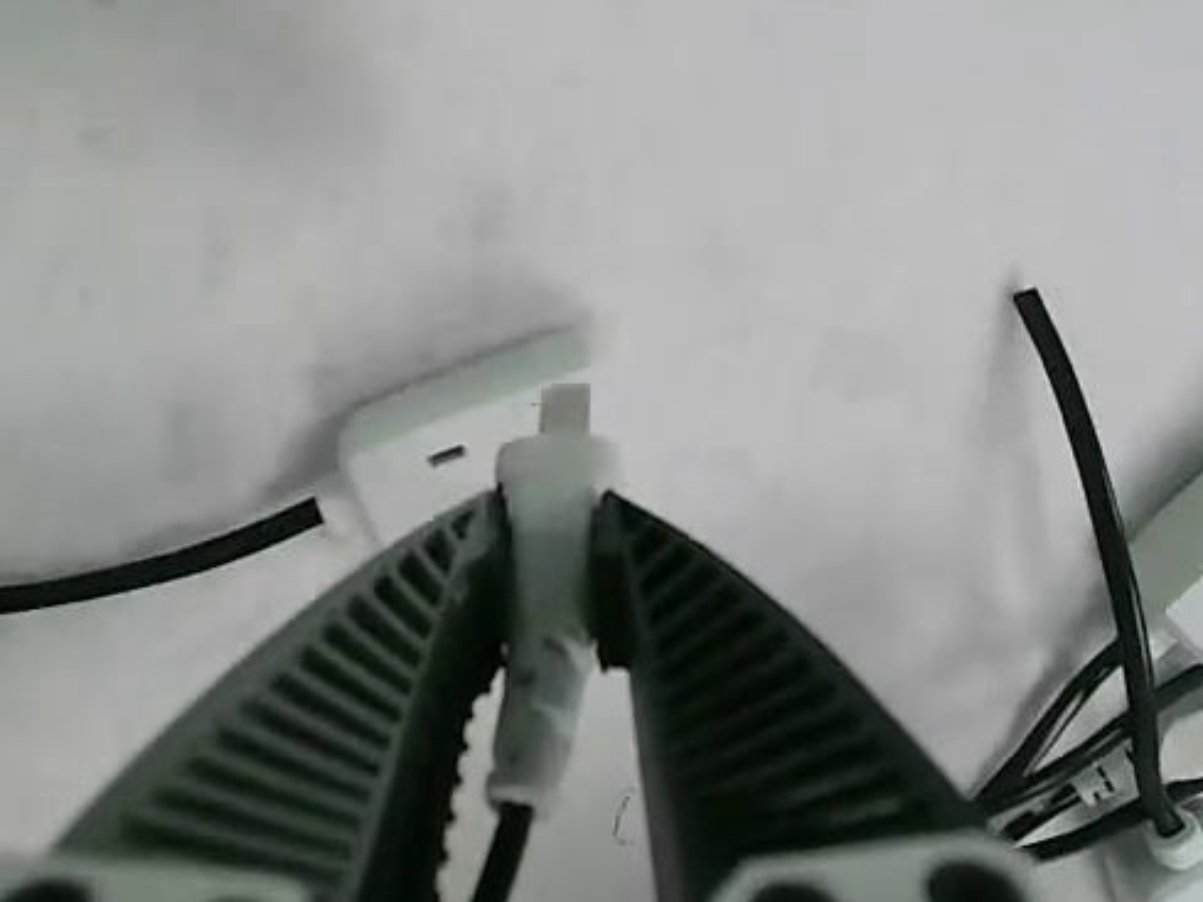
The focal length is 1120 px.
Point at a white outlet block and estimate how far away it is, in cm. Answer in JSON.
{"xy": [419, 448], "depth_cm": 20.6}
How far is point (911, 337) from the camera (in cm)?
22.0
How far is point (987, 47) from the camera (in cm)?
20.3
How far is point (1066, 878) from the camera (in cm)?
26.8
